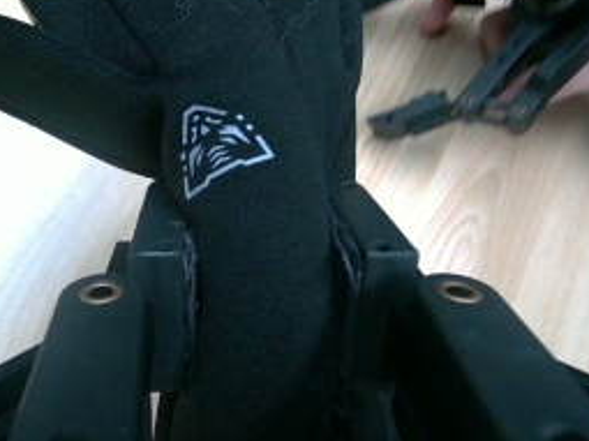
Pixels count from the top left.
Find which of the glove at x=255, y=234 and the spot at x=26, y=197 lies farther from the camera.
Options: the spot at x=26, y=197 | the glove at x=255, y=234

the spot at x=26, y=197

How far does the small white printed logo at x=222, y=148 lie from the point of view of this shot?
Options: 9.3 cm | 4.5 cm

9.3 cm

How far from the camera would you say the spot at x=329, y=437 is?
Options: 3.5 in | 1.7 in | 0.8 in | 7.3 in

3.5 in

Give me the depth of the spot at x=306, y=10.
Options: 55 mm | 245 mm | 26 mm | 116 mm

116 mm

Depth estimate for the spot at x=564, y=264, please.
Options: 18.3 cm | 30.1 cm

30.1 cm

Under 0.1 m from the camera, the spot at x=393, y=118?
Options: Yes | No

No

